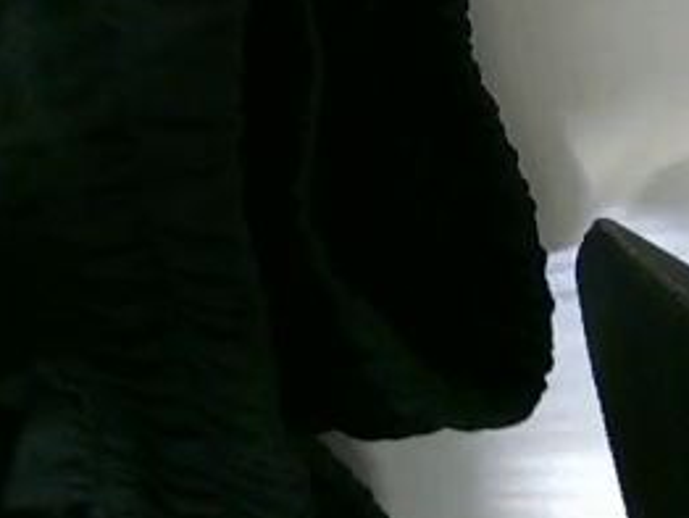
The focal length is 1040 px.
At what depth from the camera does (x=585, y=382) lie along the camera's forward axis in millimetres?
178

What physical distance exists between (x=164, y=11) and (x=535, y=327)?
0.073 metres

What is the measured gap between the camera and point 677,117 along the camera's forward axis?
0.497 feet

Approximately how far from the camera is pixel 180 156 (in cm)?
12.2

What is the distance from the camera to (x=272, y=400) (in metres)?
0.133

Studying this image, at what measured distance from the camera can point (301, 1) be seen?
13.4 centimetres

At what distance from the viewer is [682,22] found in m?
0.145

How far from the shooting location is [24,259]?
5.19 inches

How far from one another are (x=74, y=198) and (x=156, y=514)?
44 mm

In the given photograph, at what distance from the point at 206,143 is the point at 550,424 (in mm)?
91

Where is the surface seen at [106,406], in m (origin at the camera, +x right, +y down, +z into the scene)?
(-0.031, 0.019, 0.137)

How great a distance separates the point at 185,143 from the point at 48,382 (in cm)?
4.1

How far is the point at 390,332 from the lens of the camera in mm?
147

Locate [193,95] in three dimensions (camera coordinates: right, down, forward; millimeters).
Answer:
(-18, -19, 119)

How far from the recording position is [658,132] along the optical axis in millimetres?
154

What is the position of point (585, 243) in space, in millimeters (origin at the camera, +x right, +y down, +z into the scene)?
(34, -3, 149)
